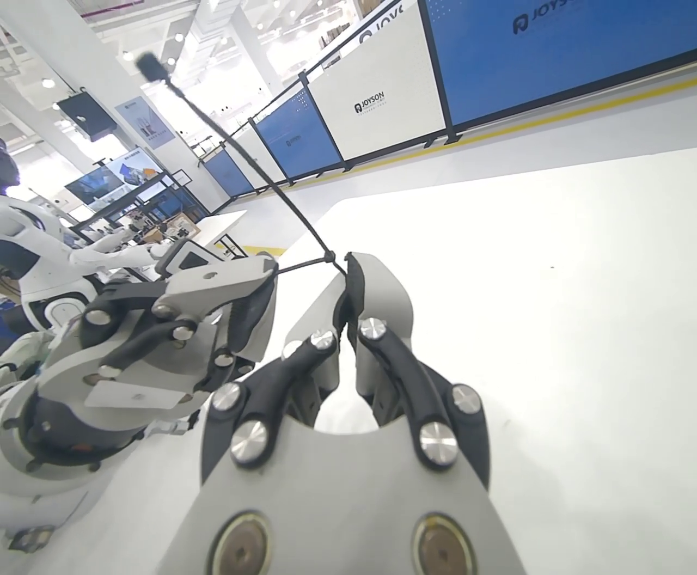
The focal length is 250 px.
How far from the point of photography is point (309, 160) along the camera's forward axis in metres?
3.255

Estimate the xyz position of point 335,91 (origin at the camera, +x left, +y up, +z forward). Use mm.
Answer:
(303, 1768, 2398)

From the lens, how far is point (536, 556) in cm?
14.7

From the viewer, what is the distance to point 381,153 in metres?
2.696

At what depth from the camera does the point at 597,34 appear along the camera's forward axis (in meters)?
1.463

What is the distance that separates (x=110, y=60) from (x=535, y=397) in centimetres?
457.3

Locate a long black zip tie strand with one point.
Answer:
(256, 163)

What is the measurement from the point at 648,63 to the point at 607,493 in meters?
2.472

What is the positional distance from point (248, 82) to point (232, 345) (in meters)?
5.585

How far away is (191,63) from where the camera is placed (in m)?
3.909

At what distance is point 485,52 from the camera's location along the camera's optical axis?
5.689 ft

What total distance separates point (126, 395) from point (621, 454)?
304mm

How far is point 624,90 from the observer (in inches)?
61.96

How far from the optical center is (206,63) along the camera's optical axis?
392.5 cm

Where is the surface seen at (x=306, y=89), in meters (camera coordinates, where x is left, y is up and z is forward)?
(0.626, 1.896, 2.550)

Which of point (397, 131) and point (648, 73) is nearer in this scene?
point (648, 73)

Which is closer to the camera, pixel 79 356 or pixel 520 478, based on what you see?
pixel 79 356
